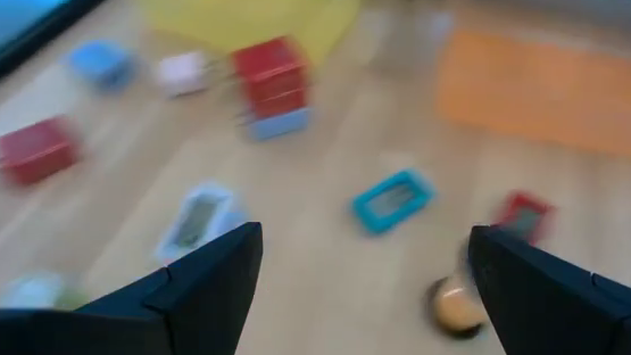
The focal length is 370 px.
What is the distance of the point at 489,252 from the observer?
3.63 inches

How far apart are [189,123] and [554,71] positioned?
0.43 meters

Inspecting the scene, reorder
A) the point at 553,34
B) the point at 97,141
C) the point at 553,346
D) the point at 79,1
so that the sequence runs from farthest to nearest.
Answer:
the point at 79,1, the point at 553,34, the point at 97,141, the point at 553,346

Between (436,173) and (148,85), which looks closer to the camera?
(436,173)

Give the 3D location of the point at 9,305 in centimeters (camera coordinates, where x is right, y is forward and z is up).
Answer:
(-20.1, 24.8, -8.4)

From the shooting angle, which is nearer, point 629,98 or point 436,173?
point 436,173

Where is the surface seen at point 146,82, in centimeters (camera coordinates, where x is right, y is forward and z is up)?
(-19.3, 42.4, 10.8)

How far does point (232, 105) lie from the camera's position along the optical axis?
0.40 meters

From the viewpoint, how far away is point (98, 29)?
0.48 meters

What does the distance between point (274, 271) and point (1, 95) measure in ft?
1.22

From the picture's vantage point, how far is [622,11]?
413 millimetres

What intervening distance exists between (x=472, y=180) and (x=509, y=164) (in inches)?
1.80

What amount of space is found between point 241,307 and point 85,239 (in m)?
0.28

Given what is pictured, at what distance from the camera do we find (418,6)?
1.658 ft

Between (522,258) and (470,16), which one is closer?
(522,258)

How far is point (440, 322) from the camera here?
0.893ft

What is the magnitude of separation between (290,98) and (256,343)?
207mm

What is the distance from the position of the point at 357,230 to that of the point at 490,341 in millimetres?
130

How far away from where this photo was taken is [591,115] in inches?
12.83

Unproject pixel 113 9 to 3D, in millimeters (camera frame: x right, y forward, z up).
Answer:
(-275, 505, 228)

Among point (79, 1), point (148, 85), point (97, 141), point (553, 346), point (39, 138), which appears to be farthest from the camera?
point (79, 1)

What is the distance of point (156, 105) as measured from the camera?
404 mm

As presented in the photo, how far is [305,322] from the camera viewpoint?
0.28 m
